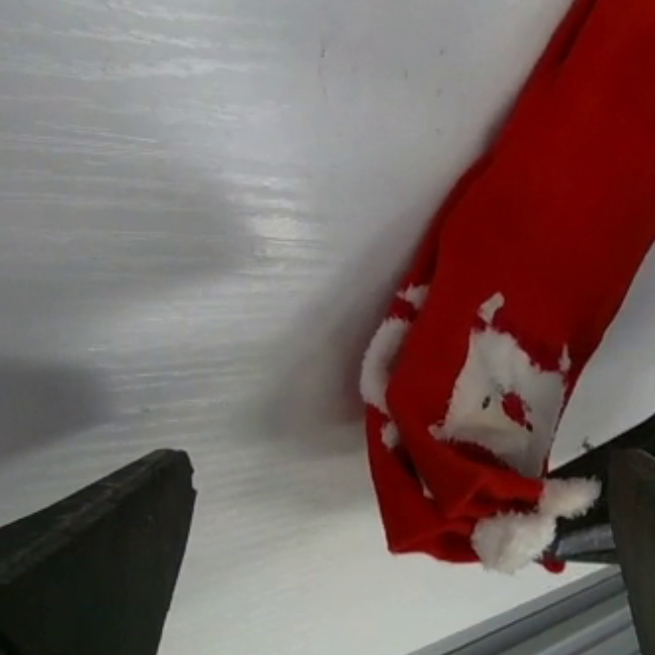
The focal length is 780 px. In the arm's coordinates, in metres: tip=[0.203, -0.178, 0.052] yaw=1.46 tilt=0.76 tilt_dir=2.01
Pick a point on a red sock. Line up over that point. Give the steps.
Red sock: pixel (535, 246)
Spot straight below the gripper: (274, 368)
Offset right in the image: about 0.069 m
Offset up in the image: about 0.018 m
Image right, in the arm's axes = (cos(yaw), sin(yaw)) = (cos(1.46), sin(1.46)) = (0.111, 0.994)
Image up, in the arm's axes = (-sin(yaw), cos(yaw)) = (-0.994, 0.111)
Move = offset right * image right + offset up * image up = 0.069 * (0.111, 0.994) + 0.018 * (-0.994, 0.111) = (-0.010, 0.071) m
New position = tip + move = (0.203, -0.178) + (-0.010, 0.071) = (0.193, -0.107) m
Length of the move = sqrt((-0.010)^2 + 0.071^2) = 0.072 m
Already lined up (within 0.02 m)? 0.072 >= 0.02, so no
